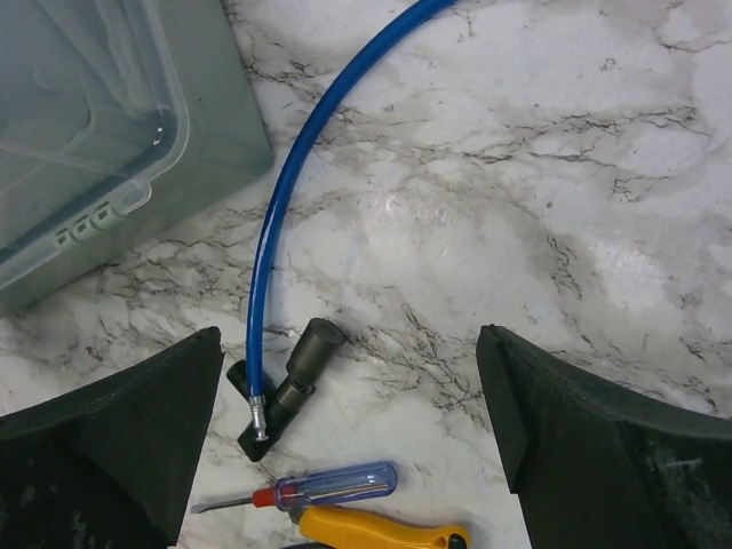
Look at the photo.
Do you have the blue hose in sight?
yes
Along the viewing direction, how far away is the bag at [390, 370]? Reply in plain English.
No bag in view, so I can't say.
Give the pixel coordinates of a black fitting.
[300, 360]
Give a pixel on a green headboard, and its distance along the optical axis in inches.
I can't find the green headboard in this picture.
